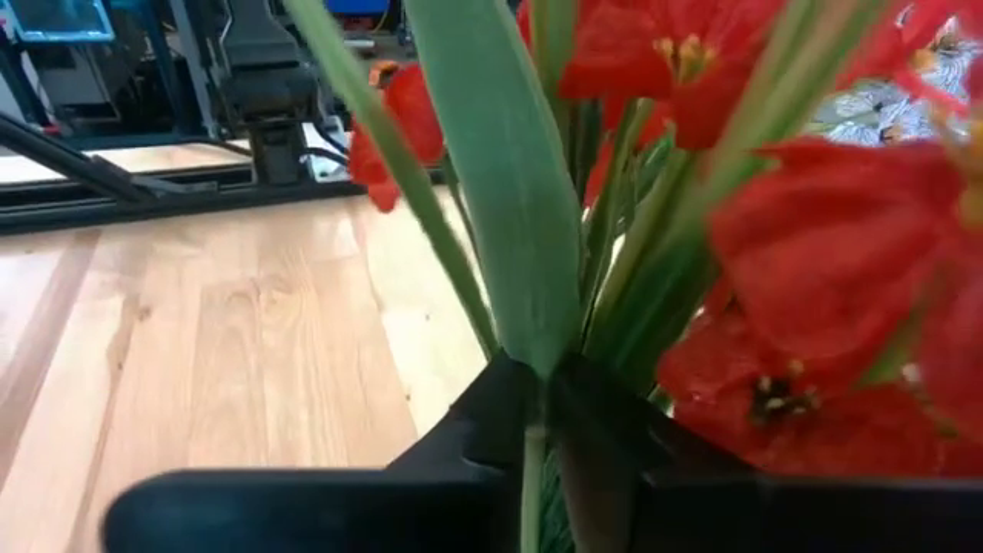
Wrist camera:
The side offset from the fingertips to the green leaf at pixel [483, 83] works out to 1.2cm left.
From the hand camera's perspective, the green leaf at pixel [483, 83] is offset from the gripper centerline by 5.7cm up.
